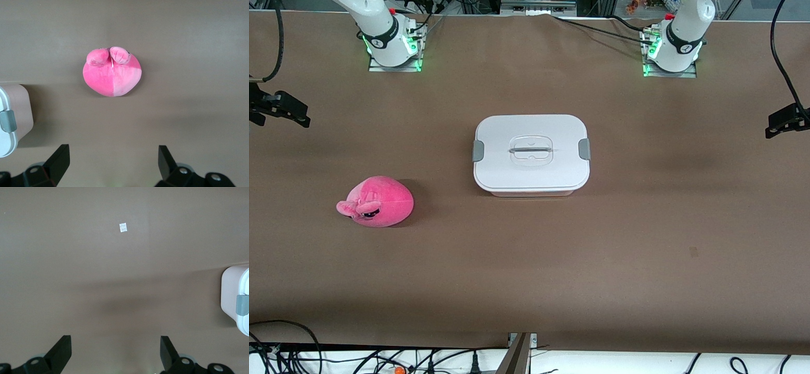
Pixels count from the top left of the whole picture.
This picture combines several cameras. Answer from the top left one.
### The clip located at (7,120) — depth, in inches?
Somewhere near 17.0 in.

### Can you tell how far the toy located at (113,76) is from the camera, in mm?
Close to 421 mm.

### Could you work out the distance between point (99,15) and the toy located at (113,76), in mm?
253 mm

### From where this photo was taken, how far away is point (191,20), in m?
Approximately 0.527 m.

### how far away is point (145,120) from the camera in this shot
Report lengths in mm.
That's 597 mm.

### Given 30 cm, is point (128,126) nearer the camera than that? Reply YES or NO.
NO.

